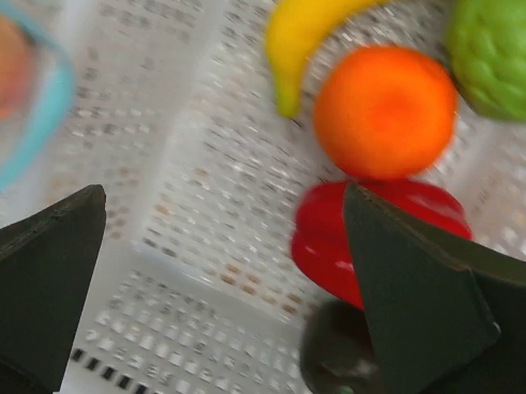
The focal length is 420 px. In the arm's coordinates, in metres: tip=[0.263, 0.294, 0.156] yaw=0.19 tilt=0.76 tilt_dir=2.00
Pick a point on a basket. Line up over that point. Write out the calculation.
Basket: pixel (190, 149)
Going straight down, the gripper lands at: (270, 143)
Gap right in the image ≈ -0.056 m
Gap up in the image ≈ -0.006 m
Image right, in the arm's axes = (cos(yaw), sin(yaw)) = (cos(0.19), sin(0.19)) = (0.982, 0.189)
Image up, in the arm's axes = (-sin(yaw), cos(yaw)) = (-0.189, 0.982)
Move = gap right · image right + gap up · image up = -0.056 · (0.982, 0.189) + (-0.006) · (-0.189, 0.982) = (-0.054, -0.016) m
Target = tip + move = (0.263, 0.294) + (-0.054, -0.016) = (0.209, 0.278) m
Length of the move = √((-0.054)² + (-0.016)²) = 0.056 m
Lined up before moving (within 0.02 m)? 0.056 ≥ 0.02, so no
